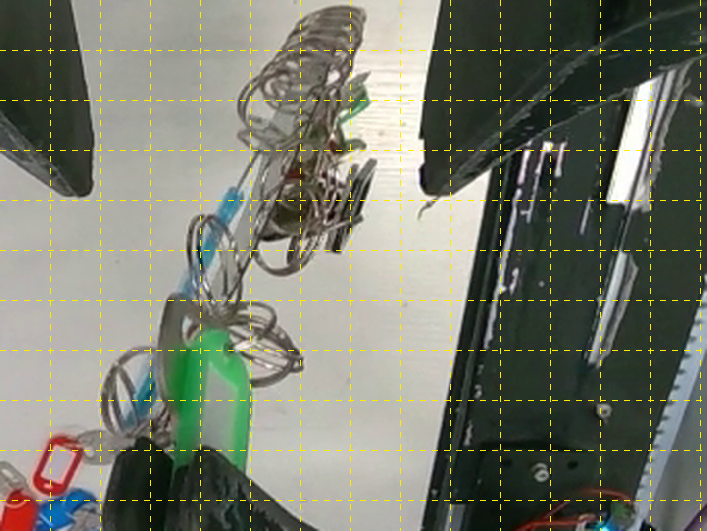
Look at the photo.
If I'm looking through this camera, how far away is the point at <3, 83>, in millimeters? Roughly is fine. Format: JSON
{"value_mm": 91}
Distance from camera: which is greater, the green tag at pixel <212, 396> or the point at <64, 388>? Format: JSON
{"value": "point at <64, 388>"}
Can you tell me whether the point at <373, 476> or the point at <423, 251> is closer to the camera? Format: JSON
{"value": "point at <423, 251>"}
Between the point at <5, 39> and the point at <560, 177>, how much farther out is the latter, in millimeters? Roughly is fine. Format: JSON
{"value_mm": 331}
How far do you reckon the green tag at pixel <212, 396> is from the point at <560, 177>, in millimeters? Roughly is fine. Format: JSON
{"value_mm": 327}
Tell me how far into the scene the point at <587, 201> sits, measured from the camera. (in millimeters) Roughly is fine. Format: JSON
{"value_mm": 432}
